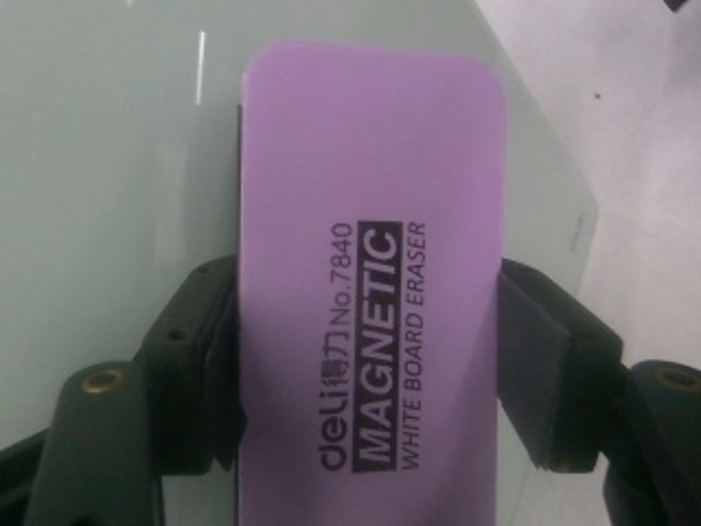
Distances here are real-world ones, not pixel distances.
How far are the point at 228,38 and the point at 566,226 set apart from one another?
6.33 inches

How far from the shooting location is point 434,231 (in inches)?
3.32

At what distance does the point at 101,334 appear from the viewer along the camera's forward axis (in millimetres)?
106

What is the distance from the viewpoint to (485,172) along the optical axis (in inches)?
3.42

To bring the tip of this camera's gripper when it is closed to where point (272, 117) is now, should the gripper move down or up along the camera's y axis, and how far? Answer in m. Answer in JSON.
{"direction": "up", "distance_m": 0.032}

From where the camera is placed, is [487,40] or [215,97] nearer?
[215,97]

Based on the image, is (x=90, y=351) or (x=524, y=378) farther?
(x=90, y=351)

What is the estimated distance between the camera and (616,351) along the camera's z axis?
0.228 feet

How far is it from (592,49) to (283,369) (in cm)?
29.3

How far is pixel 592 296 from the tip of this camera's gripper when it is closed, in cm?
15.2

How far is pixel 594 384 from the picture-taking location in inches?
2.78

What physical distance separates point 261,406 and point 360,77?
58 millimetres

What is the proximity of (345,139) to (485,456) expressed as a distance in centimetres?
6.2

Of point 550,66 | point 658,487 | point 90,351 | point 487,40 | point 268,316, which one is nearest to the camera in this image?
point 658,487

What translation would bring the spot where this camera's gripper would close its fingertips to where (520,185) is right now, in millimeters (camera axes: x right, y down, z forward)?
(63, -37, 71)

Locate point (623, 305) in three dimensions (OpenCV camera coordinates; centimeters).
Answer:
(11.8, 1.9, 21.6)

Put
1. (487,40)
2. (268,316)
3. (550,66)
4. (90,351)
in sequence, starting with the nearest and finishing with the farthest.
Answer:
(268,316), (90,351), (487,40), (550,66)

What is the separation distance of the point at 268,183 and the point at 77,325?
0.199 feet

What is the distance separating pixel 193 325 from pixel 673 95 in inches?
11.05

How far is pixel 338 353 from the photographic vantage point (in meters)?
0.079

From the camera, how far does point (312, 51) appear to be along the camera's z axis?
3.20 inches

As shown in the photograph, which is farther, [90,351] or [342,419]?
[90,351]

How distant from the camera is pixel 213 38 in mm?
119

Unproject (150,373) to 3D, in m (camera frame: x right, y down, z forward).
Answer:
(-0.028, 0.015, 0.064)

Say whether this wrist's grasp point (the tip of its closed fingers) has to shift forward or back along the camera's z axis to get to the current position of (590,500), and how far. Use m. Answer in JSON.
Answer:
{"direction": "forward", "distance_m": 0.073}

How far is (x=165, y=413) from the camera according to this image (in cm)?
6.5

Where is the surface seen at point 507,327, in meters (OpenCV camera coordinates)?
(0.027, 0.011, 0.085)
